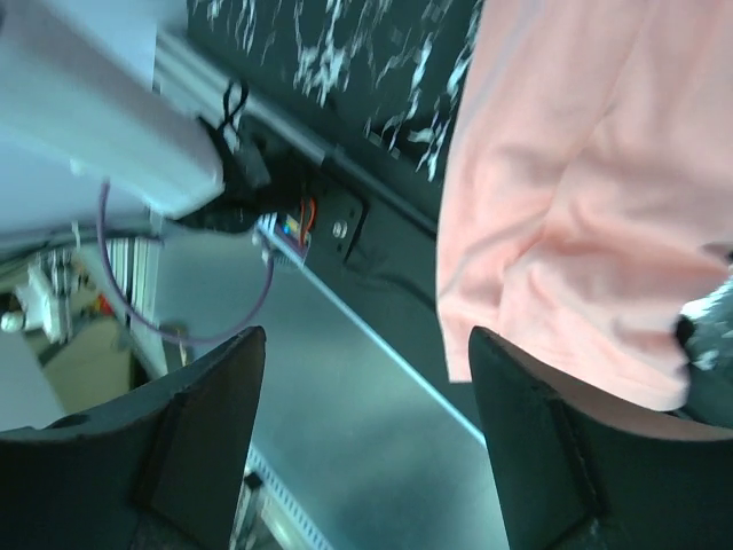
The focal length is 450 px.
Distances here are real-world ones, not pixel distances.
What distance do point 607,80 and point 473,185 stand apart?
11.0cm

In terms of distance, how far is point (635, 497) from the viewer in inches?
2.30

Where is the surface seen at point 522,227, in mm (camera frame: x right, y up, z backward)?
(110, 38, -324)

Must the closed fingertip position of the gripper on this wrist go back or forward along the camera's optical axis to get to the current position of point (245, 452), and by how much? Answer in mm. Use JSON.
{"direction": "back", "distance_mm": 22}

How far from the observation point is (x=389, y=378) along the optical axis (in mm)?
453

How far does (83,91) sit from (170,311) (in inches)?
23.97

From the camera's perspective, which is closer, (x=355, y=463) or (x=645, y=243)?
(x=645, y=243)

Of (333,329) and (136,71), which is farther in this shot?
(136,71)

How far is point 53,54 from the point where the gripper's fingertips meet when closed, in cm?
17.5

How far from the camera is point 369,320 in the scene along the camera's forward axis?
45.1 cm

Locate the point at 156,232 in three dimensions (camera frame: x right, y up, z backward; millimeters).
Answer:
(-349, 78, -724)

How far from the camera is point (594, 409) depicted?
80 mm

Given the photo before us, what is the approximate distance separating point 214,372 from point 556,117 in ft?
0.92

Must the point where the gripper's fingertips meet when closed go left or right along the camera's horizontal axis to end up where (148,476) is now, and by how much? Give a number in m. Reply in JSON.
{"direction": "left", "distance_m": 0.035}

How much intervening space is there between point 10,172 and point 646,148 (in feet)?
2.24

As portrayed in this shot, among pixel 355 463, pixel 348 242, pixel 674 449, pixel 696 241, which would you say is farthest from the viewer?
pixel 355 463

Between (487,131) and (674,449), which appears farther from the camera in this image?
(487,131)

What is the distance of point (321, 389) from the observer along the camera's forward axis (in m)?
0.53

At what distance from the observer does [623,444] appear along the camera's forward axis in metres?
0.06

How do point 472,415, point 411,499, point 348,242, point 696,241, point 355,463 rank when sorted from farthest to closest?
point 355,463 > point 411,499 > point 348,242 > point 472,415 > point 696,241

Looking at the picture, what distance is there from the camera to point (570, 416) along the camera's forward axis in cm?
7.8

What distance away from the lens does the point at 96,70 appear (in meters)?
0.21

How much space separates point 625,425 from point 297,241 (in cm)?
44.6

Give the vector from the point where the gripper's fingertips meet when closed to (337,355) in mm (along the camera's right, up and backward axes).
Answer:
(-36, -65, -349)

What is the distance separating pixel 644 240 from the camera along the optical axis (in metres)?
0.28

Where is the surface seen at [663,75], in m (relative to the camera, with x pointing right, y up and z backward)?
(0.166, 0.116, -0.252)

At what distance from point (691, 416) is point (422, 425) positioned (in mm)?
226
